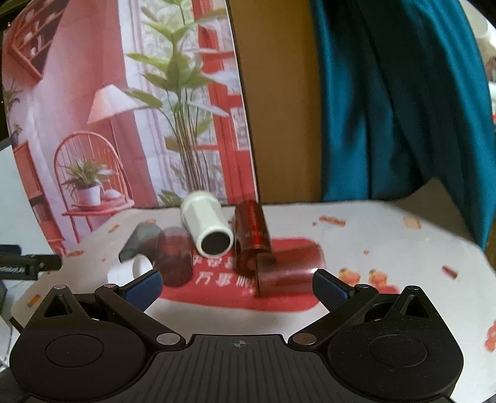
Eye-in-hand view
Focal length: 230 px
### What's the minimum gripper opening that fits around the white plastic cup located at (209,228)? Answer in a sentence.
Side to side, the width of the white plastic cup located at (209,228) is about 0.069 m.

